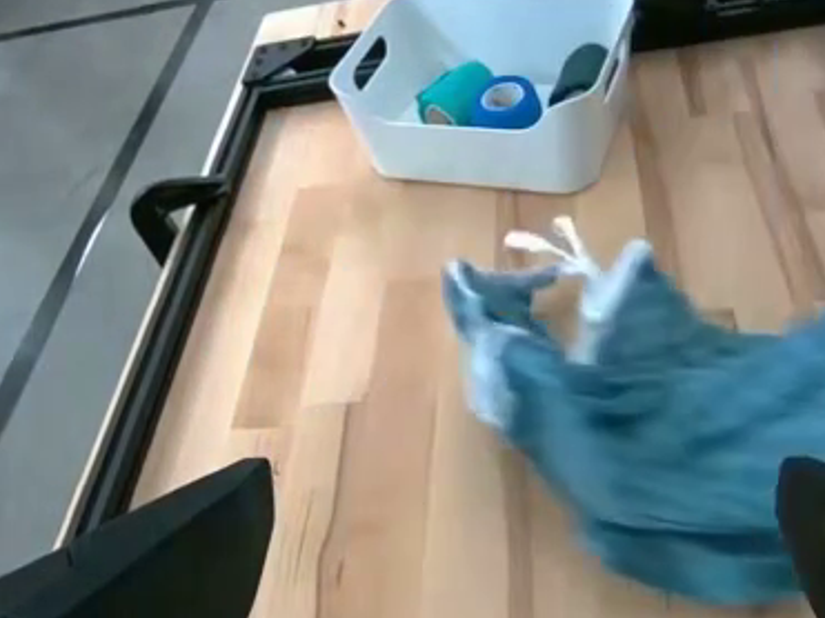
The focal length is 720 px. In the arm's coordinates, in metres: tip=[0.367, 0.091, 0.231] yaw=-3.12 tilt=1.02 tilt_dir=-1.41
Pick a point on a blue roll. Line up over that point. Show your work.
Blue roll: at (510, 105)
Going straight down, the gripper lands: below the image
Gap right in the image ≈ -0.020 m
Gap up in the image ≈ 0.384 m
Image right, in the arm's axes = (cos(yaw), sin(yaw)) = (cos(-3.12), sin(-3.12)) = (-1.000, -0.022)
Image up, in the arm's axes = (-sin(yaw), cos(yaw)) = (0.022, -1.000)
Move = gap right * image right + gap up * image up = -0.020 * (-1.000, -0.022) + 0.384 * (0.022, -1.000) = (0.028, -0.384) m
Goal = tip + move = (0.367, 0.091) + (0.028, -0.384) = (0.395, -0.293) m
Distance to move = sqrt(0.028^2 + (-0.384)^2) = 0.385 m
Lined up before moving (within 0.02 m)? 0.385 >= 0.02, so no
